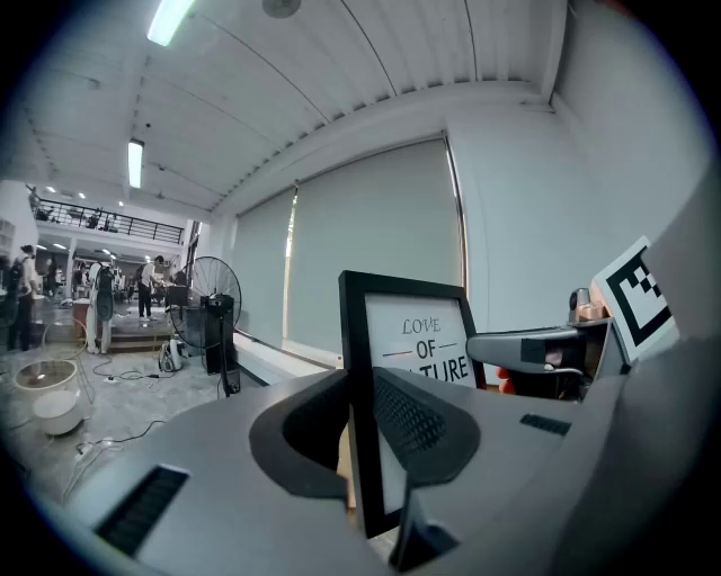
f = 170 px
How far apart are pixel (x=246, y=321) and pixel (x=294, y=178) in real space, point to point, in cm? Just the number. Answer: 254.0
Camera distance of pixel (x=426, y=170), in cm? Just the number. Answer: 144.2
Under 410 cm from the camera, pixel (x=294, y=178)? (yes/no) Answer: Yes.
